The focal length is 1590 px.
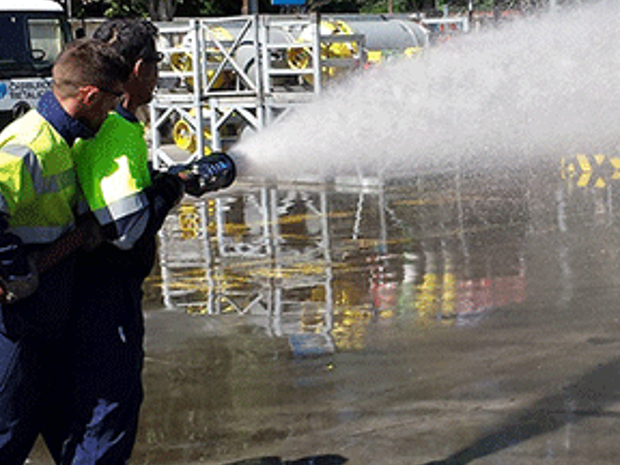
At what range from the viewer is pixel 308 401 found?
7521mm

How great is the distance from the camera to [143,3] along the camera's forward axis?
35797mm

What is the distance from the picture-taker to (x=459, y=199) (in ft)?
52.1

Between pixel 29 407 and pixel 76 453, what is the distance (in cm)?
21

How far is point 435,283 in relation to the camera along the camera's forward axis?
35.8ft

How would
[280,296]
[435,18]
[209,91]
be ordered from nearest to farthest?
[280,296] < [209,91] < [435,18]

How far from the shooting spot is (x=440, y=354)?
8482 millimetres

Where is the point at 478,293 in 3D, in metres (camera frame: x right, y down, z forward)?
(1.11, 0.40, 10.38)

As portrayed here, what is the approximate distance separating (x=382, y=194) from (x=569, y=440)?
1026 centimetres

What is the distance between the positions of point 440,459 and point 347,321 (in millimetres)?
3322

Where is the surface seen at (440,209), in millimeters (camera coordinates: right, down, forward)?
(1242, -215, 15099)

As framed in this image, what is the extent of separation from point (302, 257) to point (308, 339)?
3.39m

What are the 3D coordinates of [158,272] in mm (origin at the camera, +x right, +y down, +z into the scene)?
(-1148, 302, 12085)

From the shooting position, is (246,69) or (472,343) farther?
(246,69)

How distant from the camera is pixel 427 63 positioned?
2241cm

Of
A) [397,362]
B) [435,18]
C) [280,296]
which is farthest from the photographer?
[435,18]

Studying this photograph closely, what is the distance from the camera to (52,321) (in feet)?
15.5

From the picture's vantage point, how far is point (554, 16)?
102 ft

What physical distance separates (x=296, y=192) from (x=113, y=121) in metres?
12.4

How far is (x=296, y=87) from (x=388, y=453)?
16356mm

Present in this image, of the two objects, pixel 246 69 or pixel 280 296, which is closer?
pixel 280 296

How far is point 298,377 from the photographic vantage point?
8.08 meters

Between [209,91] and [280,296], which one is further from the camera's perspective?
[209,91]
